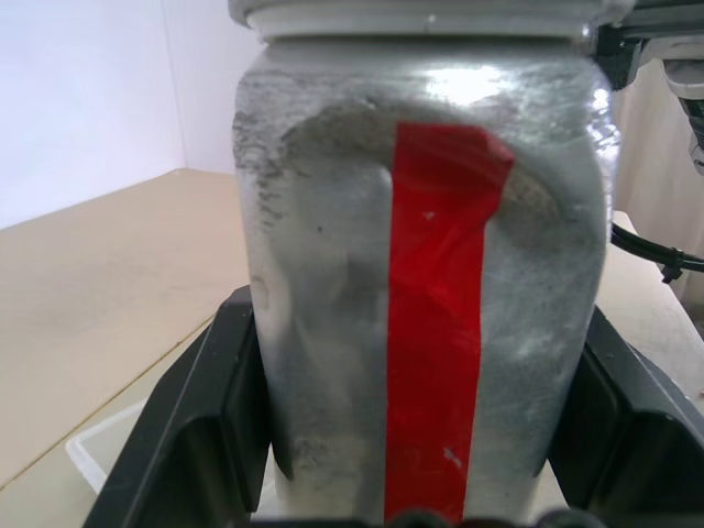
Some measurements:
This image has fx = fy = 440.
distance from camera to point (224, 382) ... 60 millimetres
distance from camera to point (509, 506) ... 69 millimetres
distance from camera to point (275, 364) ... 63 millimetres
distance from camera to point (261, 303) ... 61 millimetres
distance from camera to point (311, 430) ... 65 millimetres
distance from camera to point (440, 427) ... 61 millimetres
